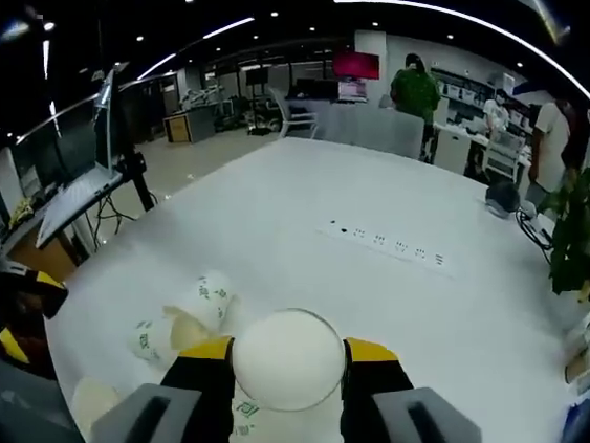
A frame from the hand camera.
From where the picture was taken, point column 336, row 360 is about 8.2 cm away.
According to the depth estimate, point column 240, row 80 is 440.8 cm from the camera.
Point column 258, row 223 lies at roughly 46.7 cm from the camera.
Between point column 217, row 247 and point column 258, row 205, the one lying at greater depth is point column 258, row 205.
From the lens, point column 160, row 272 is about 35.1 cm away.
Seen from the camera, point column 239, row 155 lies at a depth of 303.4 cm.
